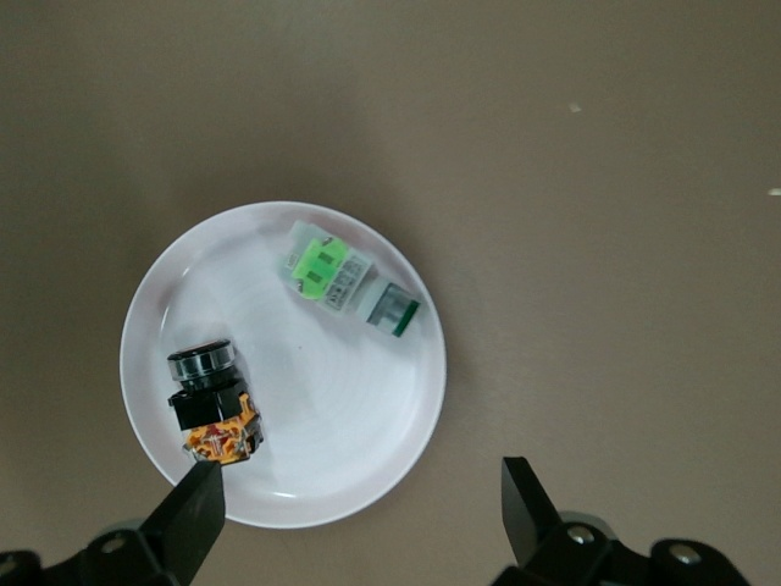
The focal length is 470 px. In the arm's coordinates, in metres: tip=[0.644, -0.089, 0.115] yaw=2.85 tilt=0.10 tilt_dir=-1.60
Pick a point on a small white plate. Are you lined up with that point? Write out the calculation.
Small white plate: pixel (348, 396)
Going straight down, the gripper lands at: (378, 392)
Offset right in the image: about -0.018 m
Offset up in the image: about -0.002 m
Image right, in the arm's axes = (cos(yaw), sin(yaw)) = (cos(2.85), sin(2.85)) = (-0.958, 0.287)
Image up, in the arm's axes = (-sin(yaw), cos(yaw)) = (-0.287, -0.958)
Move = offset right * image right + offset up * image up = -0.018 * (-0.958, 0.287) + (-0.002) * (-0.287, -0.958) = (0.018, -0.003) m
New position = tip + move = (0.644, -0.089) + (0.018, -0.003) = (0.662, -0.092) m
Distance to move = sqrt(0.018^2 + (-0.003)^2) = 0.018 m
Lined up (within 0.02 m)? 0.018 < 0.02, so yes
